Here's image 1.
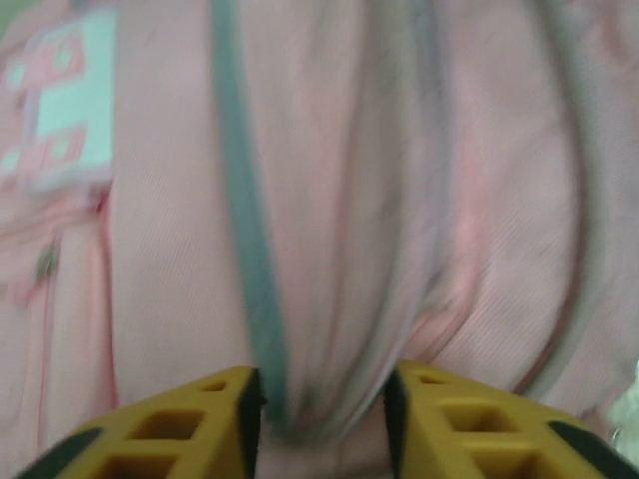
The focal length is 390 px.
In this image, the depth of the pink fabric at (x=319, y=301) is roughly 120 mm.
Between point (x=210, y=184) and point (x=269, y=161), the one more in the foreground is point (x=269, y=161).
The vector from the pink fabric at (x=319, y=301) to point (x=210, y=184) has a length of 70 mm.
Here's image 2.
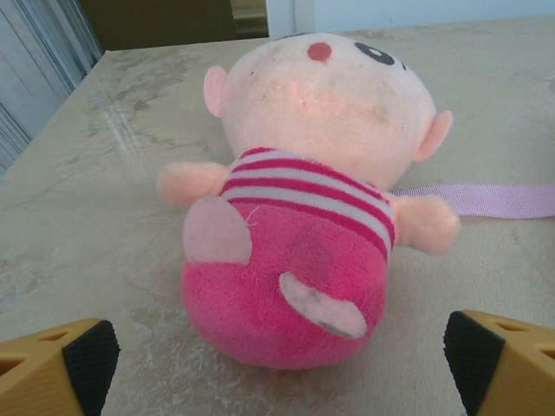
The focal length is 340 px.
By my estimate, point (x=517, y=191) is 208 mm from the camera.
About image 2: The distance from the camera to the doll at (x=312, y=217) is 126 mm.
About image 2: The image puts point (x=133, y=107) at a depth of 326 mm.
